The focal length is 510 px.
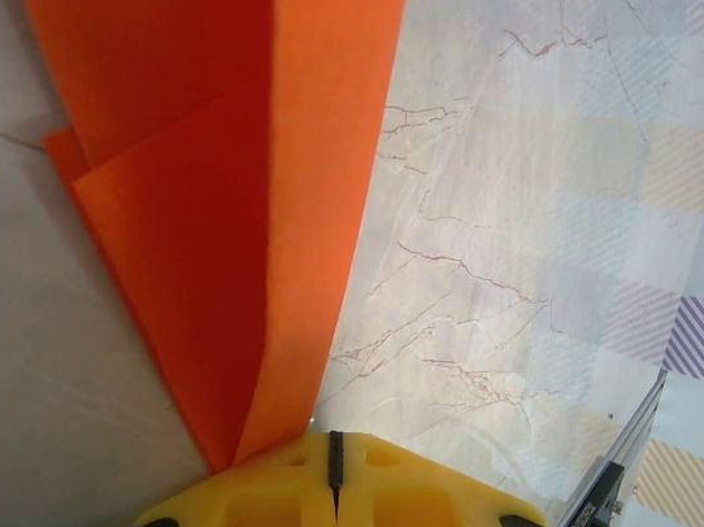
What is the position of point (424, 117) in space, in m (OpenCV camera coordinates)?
(0.013, -0.027, 0.094)

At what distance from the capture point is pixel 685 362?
0.572 m

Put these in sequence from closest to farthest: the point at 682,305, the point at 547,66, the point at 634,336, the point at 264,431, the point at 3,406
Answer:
the point at 3,406 < the point at 264,431 < the point at 547,66 < the point at 634,336 < the point at 682,305

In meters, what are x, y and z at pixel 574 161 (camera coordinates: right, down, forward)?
(0.070, -0.032, 0.164)

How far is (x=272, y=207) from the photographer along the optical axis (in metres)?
0.063

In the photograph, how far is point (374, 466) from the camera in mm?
76

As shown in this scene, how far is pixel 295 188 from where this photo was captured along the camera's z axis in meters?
0.065

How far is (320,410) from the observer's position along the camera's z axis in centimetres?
9.2

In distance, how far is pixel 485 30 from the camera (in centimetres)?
10.3

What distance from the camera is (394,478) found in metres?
0.072

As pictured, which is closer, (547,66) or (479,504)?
(479,504)

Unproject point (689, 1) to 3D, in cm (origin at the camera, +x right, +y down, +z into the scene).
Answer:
(14.5, -11.3, 22.5)

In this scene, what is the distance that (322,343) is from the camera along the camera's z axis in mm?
81

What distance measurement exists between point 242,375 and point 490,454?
0.429 feet

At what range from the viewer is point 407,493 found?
0.230 ft

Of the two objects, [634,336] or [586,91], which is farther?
[634,336]

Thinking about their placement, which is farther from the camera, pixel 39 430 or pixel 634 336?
pixel 634 336

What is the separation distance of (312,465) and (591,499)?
0.368 metres

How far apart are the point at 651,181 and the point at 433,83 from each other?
21.4 centimetres

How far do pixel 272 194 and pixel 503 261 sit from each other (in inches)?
3.64

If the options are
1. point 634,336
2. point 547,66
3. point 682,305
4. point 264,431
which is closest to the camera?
point 264,431

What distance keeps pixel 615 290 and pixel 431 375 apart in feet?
0.582

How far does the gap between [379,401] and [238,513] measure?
44 mm
